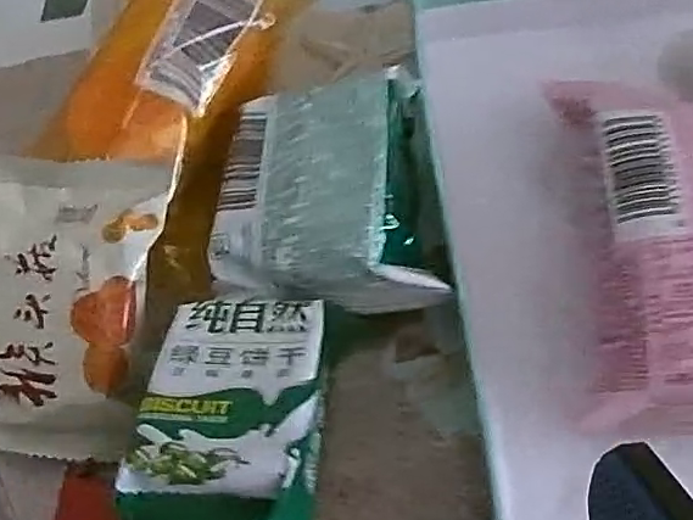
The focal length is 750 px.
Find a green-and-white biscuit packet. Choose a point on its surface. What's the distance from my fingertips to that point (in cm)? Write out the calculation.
Where the fingertips would meet: pixel (278, 430), depth: about 12.9 cm
Green-and-white biscuit packet: pixel (323, 177), depth: about 19.9 cm
Forward = object depth - fingertip depth = 19.9 - 12.9 = 7.0 cm
Right of the fingertips: about 1.2 cm
Down from the fingertips: about -4.9 cm
Total distance = sqrt(forward^2 + right^2 + down^2) = sqrt(7.0^2 + 1.2^2 + (-4.9)^2) = 8.6 cm
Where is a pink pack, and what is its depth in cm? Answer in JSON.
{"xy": [682, 281], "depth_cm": 16.4}
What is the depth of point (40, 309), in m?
0.202
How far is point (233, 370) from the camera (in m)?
0.180
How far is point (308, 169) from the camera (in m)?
0.202
